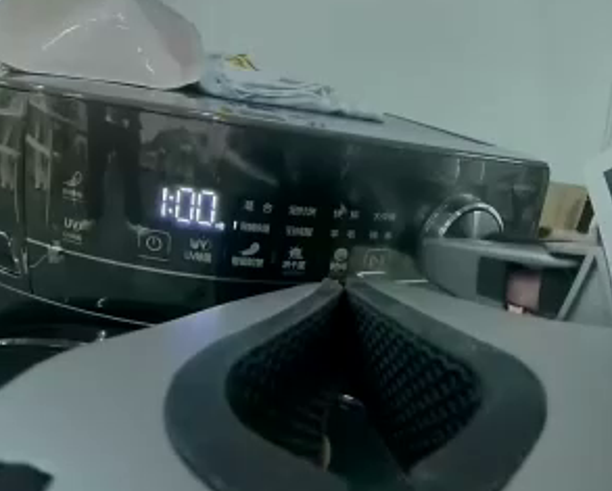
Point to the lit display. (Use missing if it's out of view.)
(186, 207)

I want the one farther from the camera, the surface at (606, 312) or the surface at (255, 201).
the surface at (255, 201)

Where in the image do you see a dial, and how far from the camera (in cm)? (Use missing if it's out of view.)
(466, 222), 19.3 cm

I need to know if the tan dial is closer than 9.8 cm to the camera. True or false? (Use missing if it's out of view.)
missing

